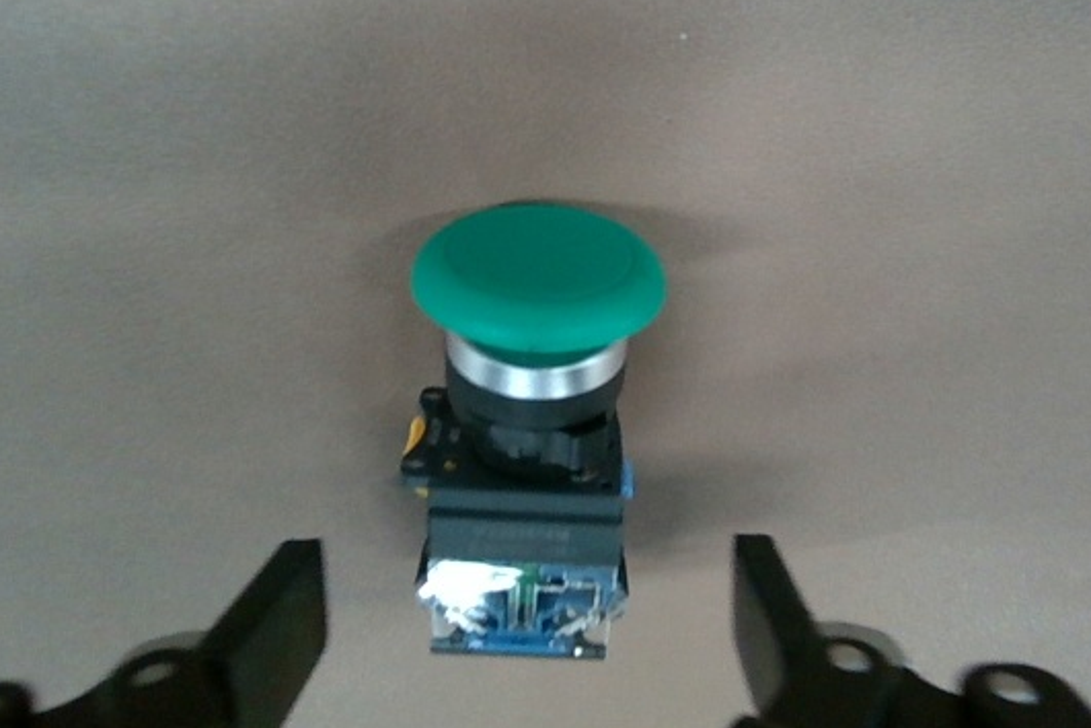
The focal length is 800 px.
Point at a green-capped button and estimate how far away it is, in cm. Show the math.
Location: (549, 282)
Edge pixels: (411, 282), (664, 282)
Span in pixels = 664 - 411 = 253 px
Real span ≈ 3.8 cm
Depth = focal length × real span / span in pixels = 800 × 3.8 / 253 = 12.0 cm
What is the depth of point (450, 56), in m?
0.13
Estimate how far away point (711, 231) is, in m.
0.14
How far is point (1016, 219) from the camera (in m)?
0.14
